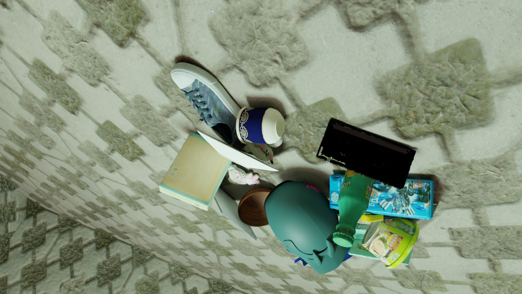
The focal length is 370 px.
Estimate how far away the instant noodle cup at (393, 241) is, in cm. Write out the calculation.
Edge pixels: (362, 240), (416, 240)
Real size: about 14.7 cm
Apparent size = 416 - 362 = 54 px
Distance = focal length * real size / apparent size = 370 * 14.7 / 54 = 100.7 cm
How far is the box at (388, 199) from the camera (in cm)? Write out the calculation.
Edge pixels: (329, 193), (433, 199)
Real size: about 26.2 cm
Apparent size = sqrt((433 - 329)^2 + (199 - 193)^2) = 104 px
Distance = focal length * real size / apparent size = 370 * 26.2 / 104 = 93.2 cm
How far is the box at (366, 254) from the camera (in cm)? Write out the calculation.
Edge pixels: (354, 235), (412, 254)
Real size: about 18.4 cm
Apparent size = sqrt((412 - 354)^2 + (254 - 235)^2) = 61 px
Distance = focal length * real size / apparent size = 370 * 18.4 / 61 = 111.6 cm
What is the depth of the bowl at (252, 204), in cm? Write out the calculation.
Edge pixels: (255, 187), (255, 226)
Real size: about 12.5 cm
Apparent size = 226 - 187 = 39 px
Distance = focal length * real size / apparent size = 370 * 12.5 / 39 = 118.6 cm
